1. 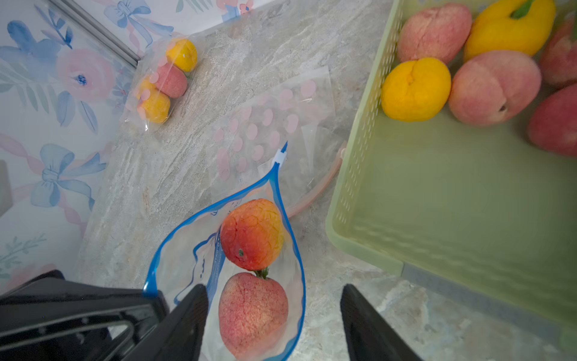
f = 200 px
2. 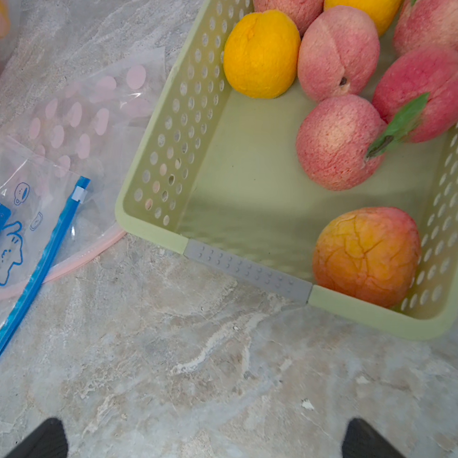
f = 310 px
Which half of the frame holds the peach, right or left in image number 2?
Right.

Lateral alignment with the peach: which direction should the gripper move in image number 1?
Right.

